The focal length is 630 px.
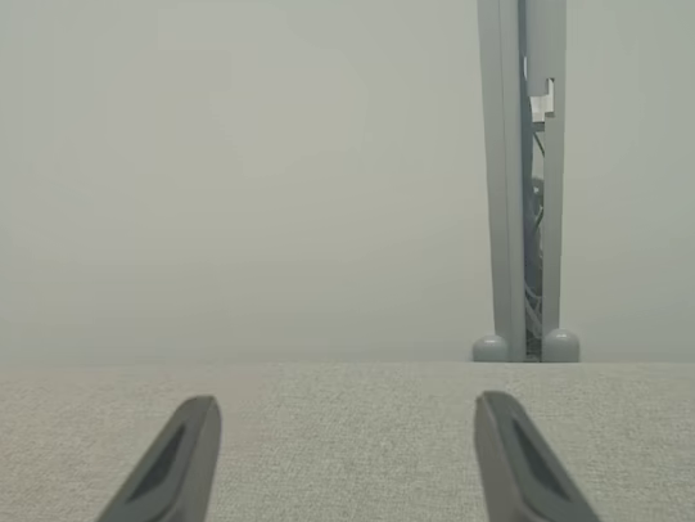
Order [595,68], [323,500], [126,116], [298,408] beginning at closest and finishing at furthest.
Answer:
[323,500], [298,408], [595,68], [126,116]

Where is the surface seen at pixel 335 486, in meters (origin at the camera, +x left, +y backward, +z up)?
(0.006, -0.311, -0.114)

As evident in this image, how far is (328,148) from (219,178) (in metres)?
0.13

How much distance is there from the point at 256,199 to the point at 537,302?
0.33 m

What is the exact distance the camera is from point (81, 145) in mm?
740

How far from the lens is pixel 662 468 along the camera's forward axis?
296 millimetres

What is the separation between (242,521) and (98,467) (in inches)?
4.52

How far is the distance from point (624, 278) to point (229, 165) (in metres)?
0.44

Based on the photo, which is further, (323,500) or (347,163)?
(347,163)

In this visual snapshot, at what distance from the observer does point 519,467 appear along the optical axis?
0.09 meters

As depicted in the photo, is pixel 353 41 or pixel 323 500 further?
pixel 353 41

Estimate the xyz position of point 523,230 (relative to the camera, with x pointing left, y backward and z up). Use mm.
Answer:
(-185, -686, 31)

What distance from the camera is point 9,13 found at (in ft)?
2.29

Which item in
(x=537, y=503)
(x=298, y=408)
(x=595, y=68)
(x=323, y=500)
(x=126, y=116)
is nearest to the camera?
(x=537, y=503)

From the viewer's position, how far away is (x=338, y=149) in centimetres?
68.1

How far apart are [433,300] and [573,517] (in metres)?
0.65

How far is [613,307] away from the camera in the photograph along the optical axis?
27.02 inches

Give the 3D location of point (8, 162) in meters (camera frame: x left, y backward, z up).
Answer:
(0.401, -0.767, 0.115)

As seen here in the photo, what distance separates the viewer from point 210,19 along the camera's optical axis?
2.168 ft

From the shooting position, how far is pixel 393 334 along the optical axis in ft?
2.45

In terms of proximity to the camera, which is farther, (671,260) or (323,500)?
(671,260)

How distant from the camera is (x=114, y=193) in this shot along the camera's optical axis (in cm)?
75.3

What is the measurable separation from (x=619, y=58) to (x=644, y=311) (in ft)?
0.84
